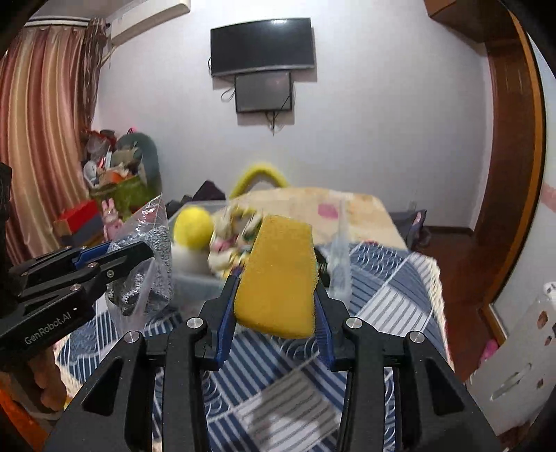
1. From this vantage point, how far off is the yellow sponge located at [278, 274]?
10 cm
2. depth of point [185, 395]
4 cm
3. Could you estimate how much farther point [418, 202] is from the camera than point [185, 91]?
20 cm
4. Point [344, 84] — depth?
119 cm
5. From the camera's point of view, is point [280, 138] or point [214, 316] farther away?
Point [280, 138]
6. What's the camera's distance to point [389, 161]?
141 cm
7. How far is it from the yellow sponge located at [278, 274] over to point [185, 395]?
7 cm
